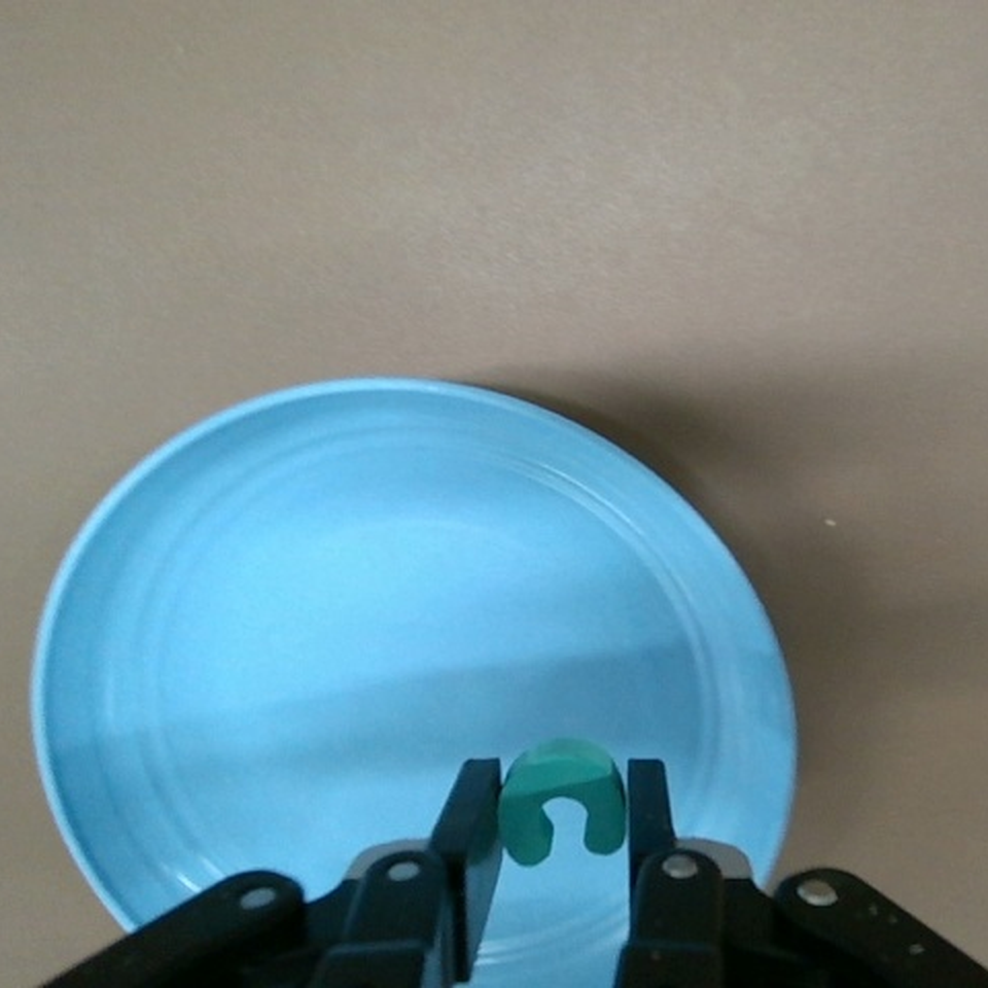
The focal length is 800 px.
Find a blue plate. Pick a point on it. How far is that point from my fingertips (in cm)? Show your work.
Where the fingertips would meet: pixel (561, 804), depth ≈ 16.4 cm
Blue plate: pixel (355, 587), depth ≈ 21.5 cm
Forward = object depth - fingertip depth = 21.5 - 16.4 = 5.1 cm
Right of the fingertips ≈ -5.9 cm
Down from the fingertips ≈ -3.9 cm
Total distance = √(forward² + right² + down²) = √(5.1² + (-5.9)² + (-3.9)²) = 8.7 cm
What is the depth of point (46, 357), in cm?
20.8
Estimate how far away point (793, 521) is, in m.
0.213
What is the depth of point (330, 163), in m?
0.196
